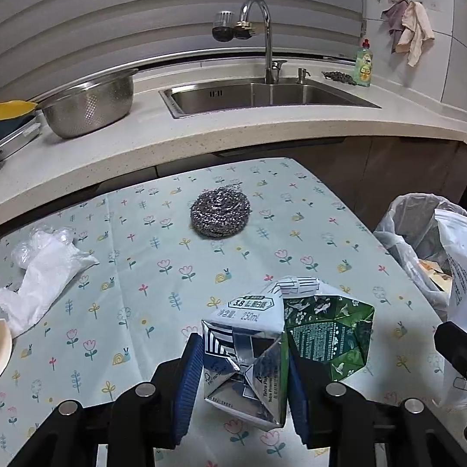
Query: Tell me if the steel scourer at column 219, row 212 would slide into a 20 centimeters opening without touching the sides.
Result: Yes
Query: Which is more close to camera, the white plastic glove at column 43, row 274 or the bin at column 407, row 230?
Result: The white plastic glove
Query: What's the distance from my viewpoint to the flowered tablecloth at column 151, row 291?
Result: Roughly 11.0 inches
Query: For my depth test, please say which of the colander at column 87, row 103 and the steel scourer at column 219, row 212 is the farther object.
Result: The colander
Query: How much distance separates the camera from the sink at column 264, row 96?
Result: Roughly 31.7 inches
